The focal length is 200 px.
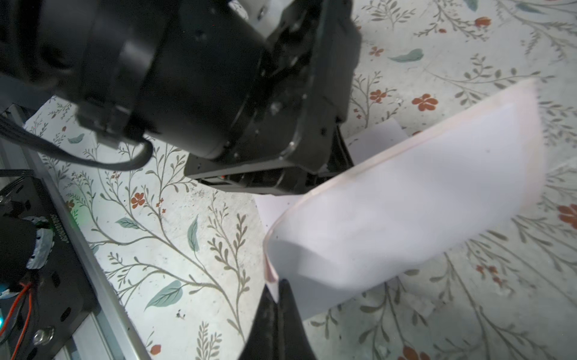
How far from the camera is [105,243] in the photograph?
0.633 ft

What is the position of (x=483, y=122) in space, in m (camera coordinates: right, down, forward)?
(0.075, -0.018, 0.074)

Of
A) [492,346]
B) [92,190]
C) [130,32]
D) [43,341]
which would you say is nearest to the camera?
[130,32]

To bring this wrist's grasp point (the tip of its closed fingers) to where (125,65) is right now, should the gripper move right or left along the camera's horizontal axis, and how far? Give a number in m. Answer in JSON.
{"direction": "left", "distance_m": 0.038}

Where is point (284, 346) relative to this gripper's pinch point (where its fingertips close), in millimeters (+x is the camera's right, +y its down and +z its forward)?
(3, -3, -34)

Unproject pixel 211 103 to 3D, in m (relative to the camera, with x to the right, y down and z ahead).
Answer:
(-0.022, -0.022, 0.065)

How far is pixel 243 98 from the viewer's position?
0.069 metres

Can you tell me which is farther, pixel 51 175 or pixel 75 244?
pixel 51 175

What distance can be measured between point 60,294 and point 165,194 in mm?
115

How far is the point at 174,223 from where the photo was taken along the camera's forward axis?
182mm

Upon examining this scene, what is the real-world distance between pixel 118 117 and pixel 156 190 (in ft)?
0.531

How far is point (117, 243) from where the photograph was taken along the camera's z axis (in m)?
0.190

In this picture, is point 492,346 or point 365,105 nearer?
point 492,346

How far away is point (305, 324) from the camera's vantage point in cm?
13.0

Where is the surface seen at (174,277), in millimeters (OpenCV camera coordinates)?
(-84, 78, 164)

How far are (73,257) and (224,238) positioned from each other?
0.156 meters

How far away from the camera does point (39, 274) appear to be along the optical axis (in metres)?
0.187

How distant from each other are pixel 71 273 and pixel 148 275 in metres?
0.078

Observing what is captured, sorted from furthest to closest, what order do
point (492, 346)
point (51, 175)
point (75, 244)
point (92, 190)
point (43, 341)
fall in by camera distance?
point (51, 175), point (92, 190), point (75, 244), point (43, 341), point (492, 346)

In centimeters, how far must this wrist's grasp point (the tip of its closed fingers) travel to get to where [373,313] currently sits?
7.3

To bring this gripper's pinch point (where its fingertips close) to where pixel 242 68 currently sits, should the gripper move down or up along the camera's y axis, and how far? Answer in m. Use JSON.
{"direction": "up", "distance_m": 0.084}

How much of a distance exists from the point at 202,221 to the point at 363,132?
0.154 metres

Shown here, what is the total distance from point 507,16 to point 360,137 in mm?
162

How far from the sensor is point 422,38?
18.7 cm

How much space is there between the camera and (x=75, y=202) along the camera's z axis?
0.222 m

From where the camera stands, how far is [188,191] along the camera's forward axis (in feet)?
0.624

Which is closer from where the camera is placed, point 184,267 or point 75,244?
point 184,267
